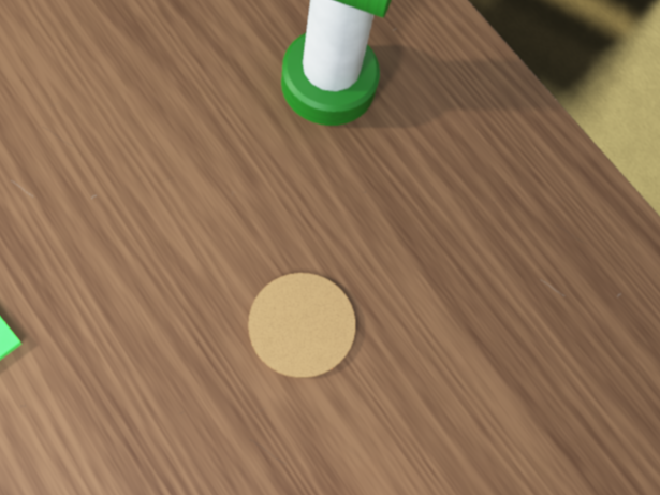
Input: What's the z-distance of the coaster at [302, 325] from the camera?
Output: 70.2 centimetres
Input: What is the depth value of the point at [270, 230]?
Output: 73.5 centimetres
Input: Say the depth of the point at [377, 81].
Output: 76.5 centimetres
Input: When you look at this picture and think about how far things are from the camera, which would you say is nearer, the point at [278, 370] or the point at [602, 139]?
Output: the point at [278, 370]
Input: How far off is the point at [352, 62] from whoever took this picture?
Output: 71.6 centimetres
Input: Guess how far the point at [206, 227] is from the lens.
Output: 73.0 centimetres
